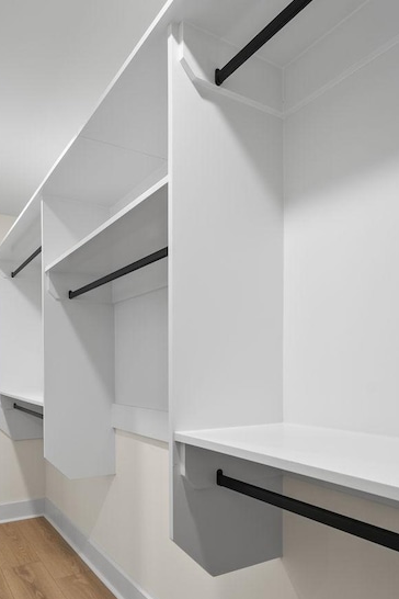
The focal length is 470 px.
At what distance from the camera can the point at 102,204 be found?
7.56 ft

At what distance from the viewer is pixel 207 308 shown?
1098 mm

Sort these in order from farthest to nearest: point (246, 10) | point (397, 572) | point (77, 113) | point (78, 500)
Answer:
point (78, 500) > point (77, 113) > point (246, 10) > point (397, 572)

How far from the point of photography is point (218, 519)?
1101 millimetres

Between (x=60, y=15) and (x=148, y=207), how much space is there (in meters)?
0.78

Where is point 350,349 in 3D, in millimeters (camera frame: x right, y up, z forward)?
(333, -116, 1064)

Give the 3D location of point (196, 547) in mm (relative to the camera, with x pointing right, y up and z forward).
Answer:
(-6, -588, 1061)

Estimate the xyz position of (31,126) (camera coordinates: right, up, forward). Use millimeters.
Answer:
(-773, 775, 2234)

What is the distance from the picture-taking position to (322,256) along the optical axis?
1149 millimetres

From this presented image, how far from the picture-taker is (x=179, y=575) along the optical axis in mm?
1682

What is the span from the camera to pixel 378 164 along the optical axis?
1.06 m

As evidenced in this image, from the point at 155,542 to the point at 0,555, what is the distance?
135cm

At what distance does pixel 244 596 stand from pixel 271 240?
1.04 metres

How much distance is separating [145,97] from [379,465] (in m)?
1.19

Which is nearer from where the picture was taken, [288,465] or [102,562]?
[288,465]

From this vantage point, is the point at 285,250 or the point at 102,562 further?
the point at 102,562

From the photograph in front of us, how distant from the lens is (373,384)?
3.29 feet

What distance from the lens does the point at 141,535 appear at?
1.96 metres

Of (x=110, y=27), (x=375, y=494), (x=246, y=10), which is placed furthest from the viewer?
(x=110, y=27)

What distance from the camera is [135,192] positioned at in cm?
215

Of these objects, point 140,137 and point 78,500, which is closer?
point 140,137

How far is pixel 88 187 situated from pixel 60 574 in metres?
1.97

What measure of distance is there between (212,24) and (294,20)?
0.18 m
